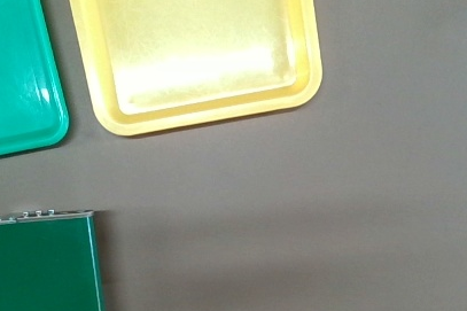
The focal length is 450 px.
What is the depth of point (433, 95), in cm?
52.7
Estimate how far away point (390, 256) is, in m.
0.562
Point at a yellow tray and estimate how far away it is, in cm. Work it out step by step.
Location: (197, 26)
Opposite edges: (79, 38), (312, 5)
Span in the image = √((312 - 79)² + (38 - 5)²) = 235 px
True span ≈ 26.1 cm
Depth = focal length × true span / span in the image = 450 × 26.1 / 235 = 50.0 cm
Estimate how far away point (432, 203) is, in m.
0.550
